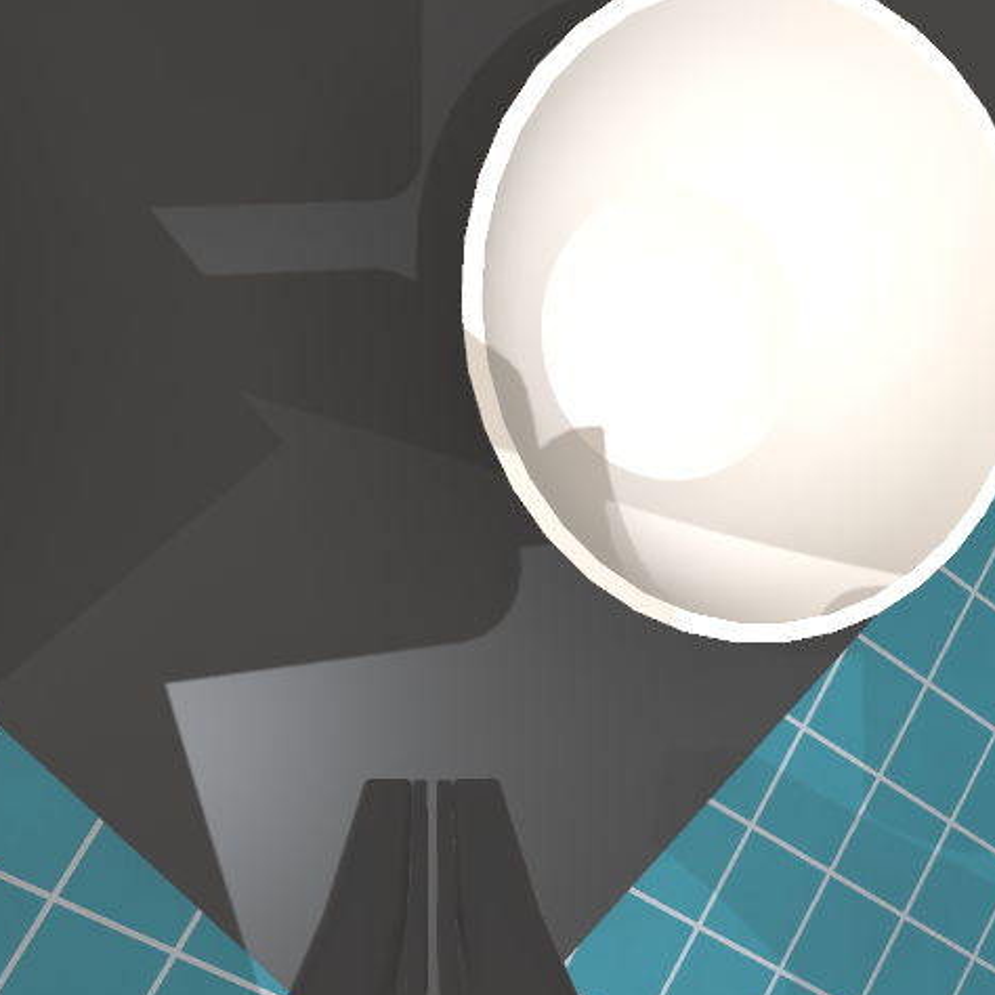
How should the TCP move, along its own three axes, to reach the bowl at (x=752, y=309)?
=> right by 6.2 centimeters, up by 5.3 centimeters and forward by 9.9 centimeters
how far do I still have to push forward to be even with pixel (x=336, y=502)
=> roughly 7.4 centimeters
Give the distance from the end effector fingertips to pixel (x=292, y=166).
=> roughly 11.6 centimeters
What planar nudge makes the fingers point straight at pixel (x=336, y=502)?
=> left by 1.7 centimeters and up by 2.1 centimeters
